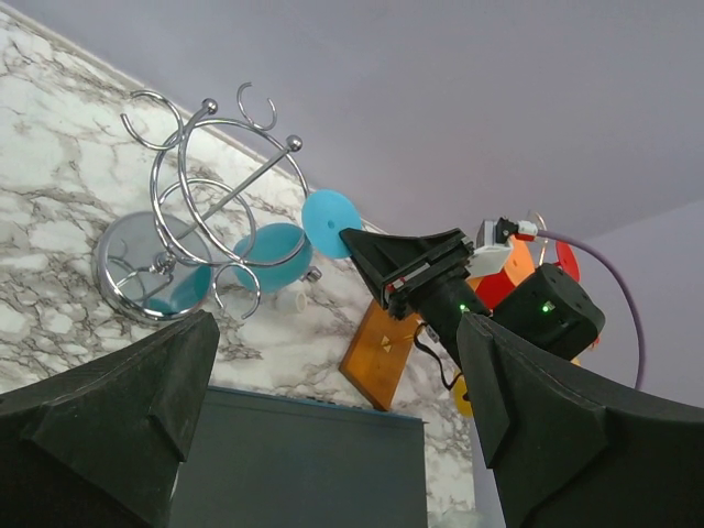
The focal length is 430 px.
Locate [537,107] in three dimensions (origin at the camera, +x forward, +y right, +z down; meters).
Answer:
(0.640, 0.271, -0.242)

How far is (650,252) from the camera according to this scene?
84.1 centimetres

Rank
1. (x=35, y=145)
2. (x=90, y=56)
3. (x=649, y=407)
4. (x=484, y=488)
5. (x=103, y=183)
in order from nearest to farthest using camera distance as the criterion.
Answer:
(x=649, y=407)
(x=35, y=145)
(x=103, y=183)
(x=90, y=56)
(x=484, y=488)

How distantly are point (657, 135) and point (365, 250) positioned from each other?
1.843ft

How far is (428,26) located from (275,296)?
16.98 inches

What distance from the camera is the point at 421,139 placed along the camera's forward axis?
70.7cm

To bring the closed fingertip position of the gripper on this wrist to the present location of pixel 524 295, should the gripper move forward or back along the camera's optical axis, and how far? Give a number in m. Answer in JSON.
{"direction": "forward", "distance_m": 0.202}

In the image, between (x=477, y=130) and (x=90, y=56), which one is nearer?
(x=90, y=56)

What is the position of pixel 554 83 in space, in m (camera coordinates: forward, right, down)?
(0.602, 0.281, -0.262)

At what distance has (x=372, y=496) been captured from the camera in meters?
0.639

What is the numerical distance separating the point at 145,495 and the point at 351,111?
0.635 m

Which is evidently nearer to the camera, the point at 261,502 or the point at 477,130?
the point at 261,502

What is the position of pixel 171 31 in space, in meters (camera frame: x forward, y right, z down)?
(0.551, -0.238, -0.307)

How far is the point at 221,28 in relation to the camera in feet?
1.789

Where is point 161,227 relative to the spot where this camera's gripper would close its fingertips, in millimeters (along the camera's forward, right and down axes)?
(221, -161, -55)

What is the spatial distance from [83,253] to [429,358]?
67.2 centimetres

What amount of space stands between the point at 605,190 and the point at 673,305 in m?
0.243

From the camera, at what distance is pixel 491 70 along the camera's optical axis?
58.9 centimetres

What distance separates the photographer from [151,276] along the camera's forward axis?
0.524 m

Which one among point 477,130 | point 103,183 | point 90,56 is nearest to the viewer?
point 103,183

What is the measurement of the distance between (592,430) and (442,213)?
2.769 feet

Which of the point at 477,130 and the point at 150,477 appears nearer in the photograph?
the point at 150,477

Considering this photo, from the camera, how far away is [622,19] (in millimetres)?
518

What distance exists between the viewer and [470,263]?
0.443m

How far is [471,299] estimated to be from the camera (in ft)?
1.314

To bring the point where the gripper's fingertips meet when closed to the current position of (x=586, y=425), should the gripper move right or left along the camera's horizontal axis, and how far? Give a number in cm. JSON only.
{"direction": "right", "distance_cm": 4.5}

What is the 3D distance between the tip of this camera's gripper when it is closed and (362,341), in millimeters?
621
